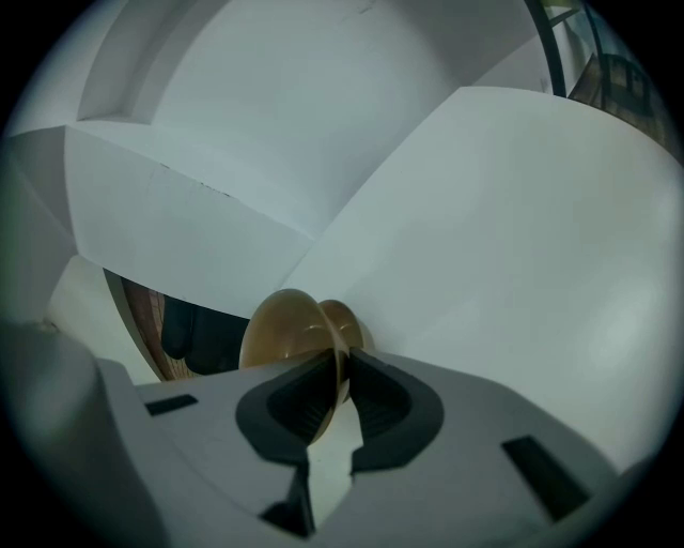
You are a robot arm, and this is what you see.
Q1. How far back from pixel (372, 257) is pixel (224, 155) along the optical axis?
A1. 0.08 m.

Q2. Which is nearer in depth, pixel (329, 206) or pixel (221, 279)?
A2. Pixel (221, 279).

Q3. what's the real distance pixel (372, 257) to pixel (224, 155)
A3. 0.46 m.

Q4. What's the camera's distance to pixel (271, 229)?
A4. 0.33 m.

Q5. What's the camera's distance to pixel (335, 270)?
A5. 0.29 m.

Q6. Taking depth into account, what's the distance between pixel (402, 180) and pixel (329, 206)?
A6. 0.31 m.

Q7. How far is pixel (271, 229) away from pixel (335, 270)?
A7. 0.17 m.

Q8. Estimate depth: pixel (402, 180).
A8. 0.24 m.

